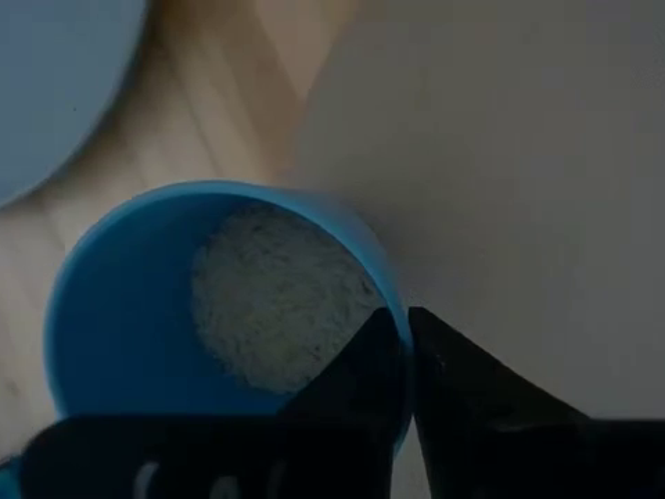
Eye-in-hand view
Looking at this photo, what's the depth of the point at (658, 233)? Tell me briefly. -> I'd estimate 6.1 inches.
If I'm looking through this camera, how far away is the point at (11, 176)? Tell me briefly. -> About 8.7 inches.
how far is it the point at (117, 162) to the point at (184, 398)
Tell me briefly. -> Roughly 5.0 inches in a straight line.
How much distance separates the camera from the point at (637, 361)? Tell me briefly. -> The camera is 6.4 inches from the point at (637, 361).
The point at (117, 162) and the point at (596, 35): which of them is farther from the lens? Tell me briefly. -> The point at (117, 162), it's more distant.
Report the depth value at the point at (326, 106). Tell me briefly. -> Depth: 7.1 inches.
Guess how far the point at (184, 398) is from the lens. Tell me briefly. -> Roughly 5.2 inches.
